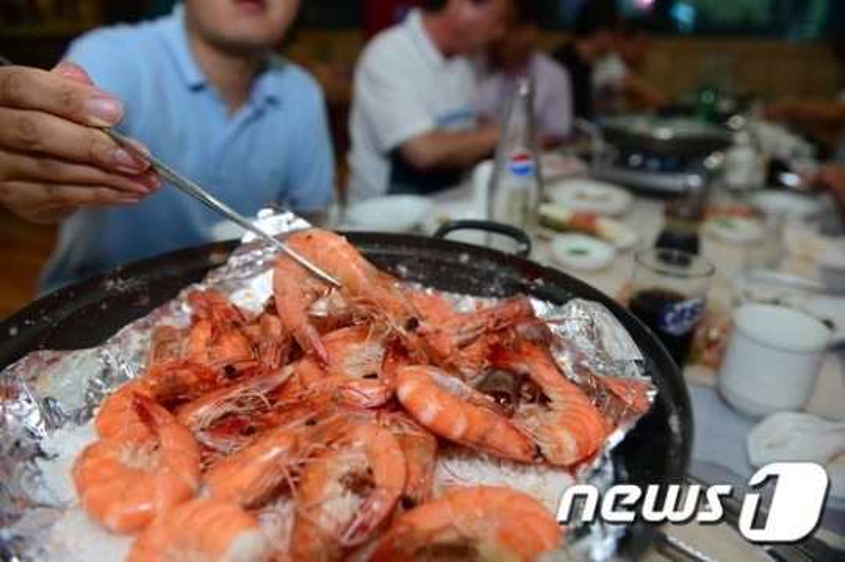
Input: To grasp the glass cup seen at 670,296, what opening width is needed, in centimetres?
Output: approximately 7.0cm
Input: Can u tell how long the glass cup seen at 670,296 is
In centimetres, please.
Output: approximately 10.7cm
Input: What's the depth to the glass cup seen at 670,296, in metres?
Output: approximately 0.754m
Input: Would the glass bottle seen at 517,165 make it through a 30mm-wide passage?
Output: no
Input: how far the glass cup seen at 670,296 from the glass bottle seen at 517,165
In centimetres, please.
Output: approximately 29.2cm
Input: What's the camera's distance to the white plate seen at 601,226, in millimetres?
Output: approximately 1056mm
